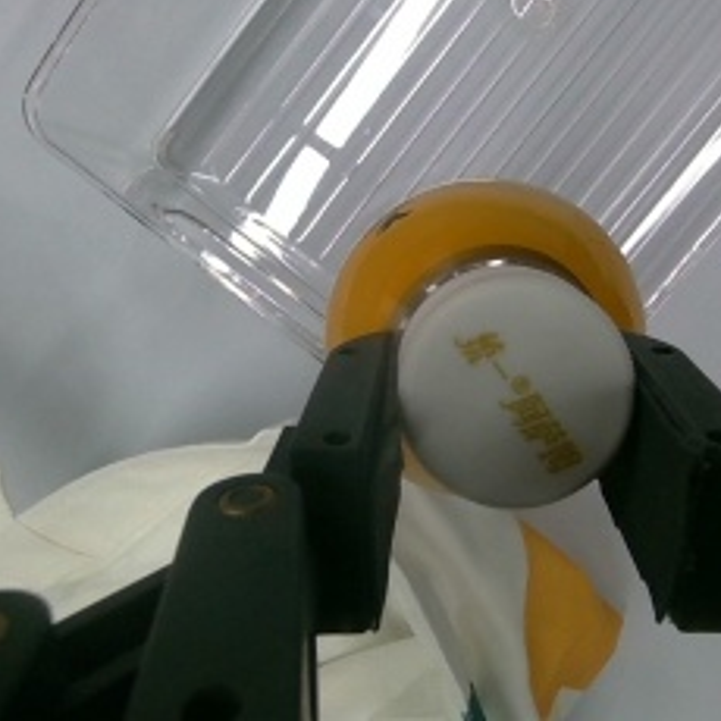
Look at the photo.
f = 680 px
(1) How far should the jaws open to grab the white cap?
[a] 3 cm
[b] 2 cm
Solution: [a]
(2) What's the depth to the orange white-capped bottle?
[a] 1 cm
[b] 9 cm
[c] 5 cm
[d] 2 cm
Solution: [b]
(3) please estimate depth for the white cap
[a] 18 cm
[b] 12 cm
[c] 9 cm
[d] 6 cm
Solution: [c]
